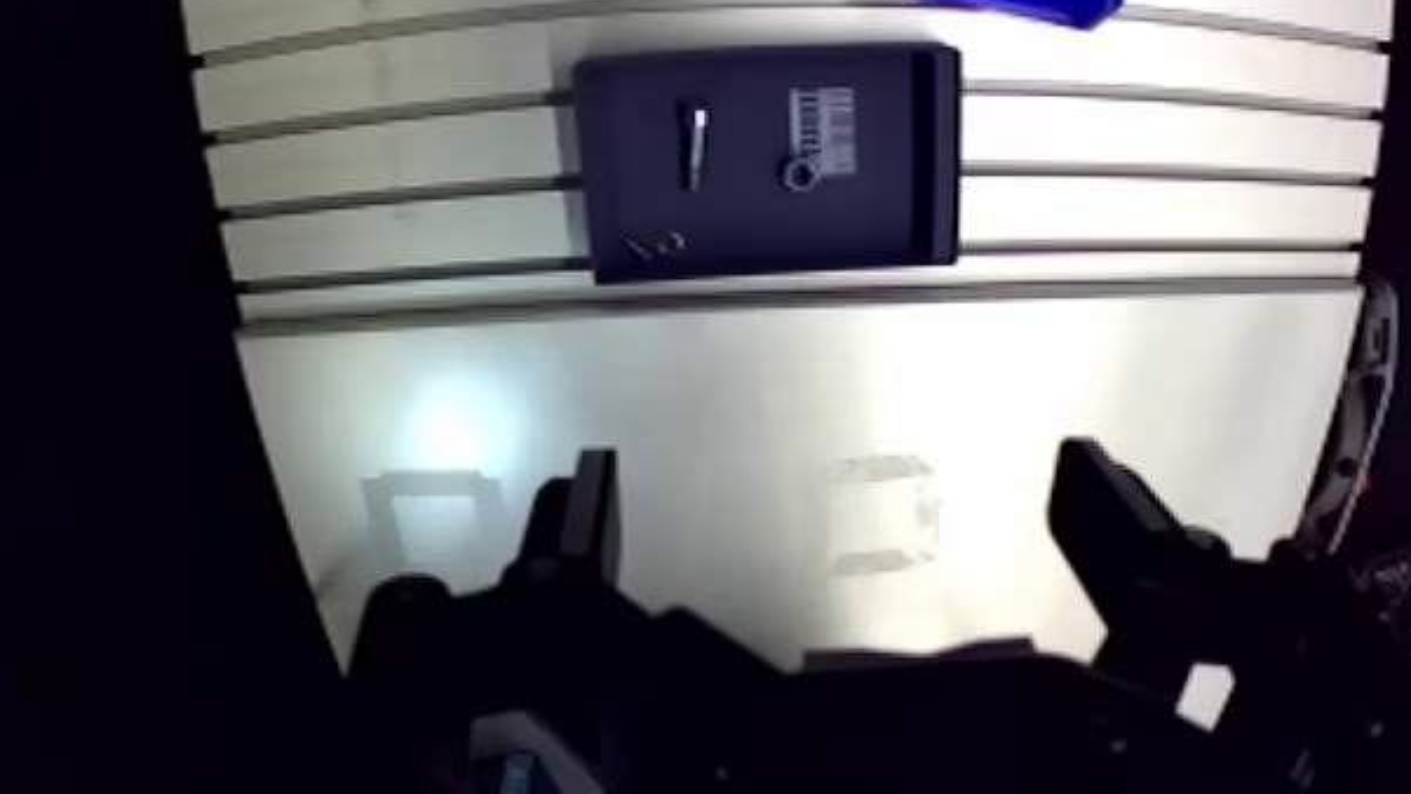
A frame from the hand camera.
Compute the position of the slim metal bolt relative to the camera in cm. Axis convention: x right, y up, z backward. 0.9, 12.5, -48.8
